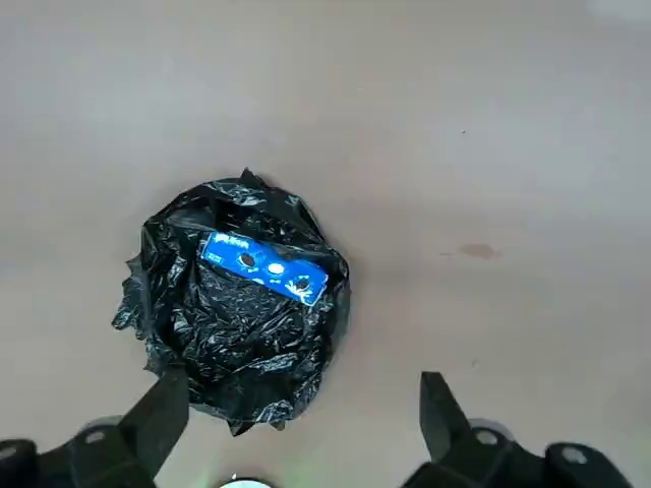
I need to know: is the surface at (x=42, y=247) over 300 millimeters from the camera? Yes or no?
yes
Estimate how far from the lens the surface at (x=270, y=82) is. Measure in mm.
560 millimeters
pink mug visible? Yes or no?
no
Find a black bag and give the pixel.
(x=239, y=305)
